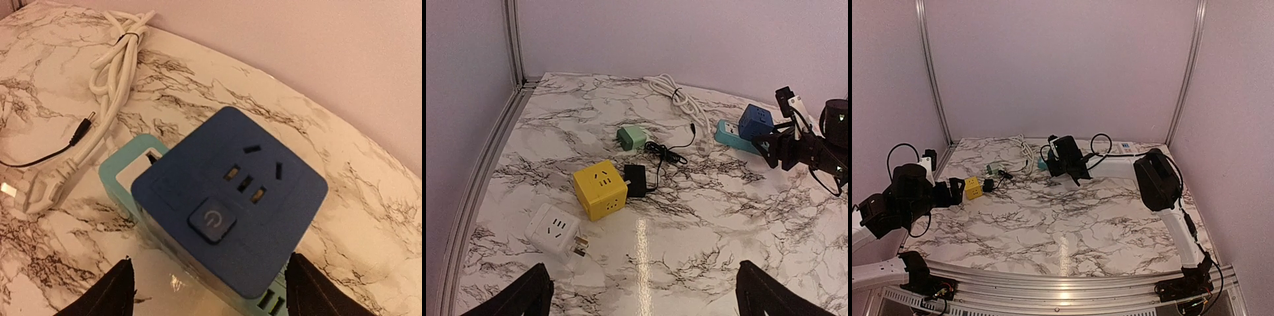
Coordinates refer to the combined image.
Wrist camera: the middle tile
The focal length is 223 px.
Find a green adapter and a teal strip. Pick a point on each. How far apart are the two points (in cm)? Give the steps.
Green adapter: at (632, 138), depth ≈ 40.8 cm
Teal strip: at (731, 133), depth ≈ 46.2 cm
Difference in the image plane ≈ 21.4 cm
Depth difference = 46.2 − 40.8 = 5.4 cm
Distance = √(difference in the image plane² + depth difference²) = √(21.4² + 5.4²) = 22.1 cm
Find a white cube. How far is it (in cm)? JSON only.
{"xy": [554, 232], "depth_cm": 24.7}
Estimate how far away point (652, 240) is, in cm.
32.0
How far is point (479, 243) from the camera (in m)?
0.262
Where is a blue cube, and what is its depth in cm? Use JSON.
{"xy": [755, 121], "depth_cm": 41.6}
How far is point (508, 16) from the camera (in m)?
0.397
